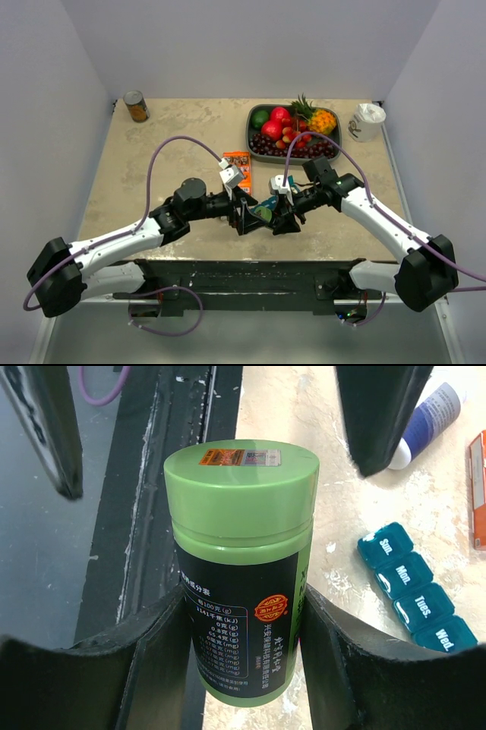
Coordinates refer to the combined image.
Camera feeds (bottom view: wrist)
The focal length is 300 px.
Along the gripper's pointing direction, the blue-and-white tube @ column 429, row 419 lies ahead of the fingertips by 152 millimetres.
With the gripper as reference, the blue-and-white tube @ column 429, row 419 sits to the right.
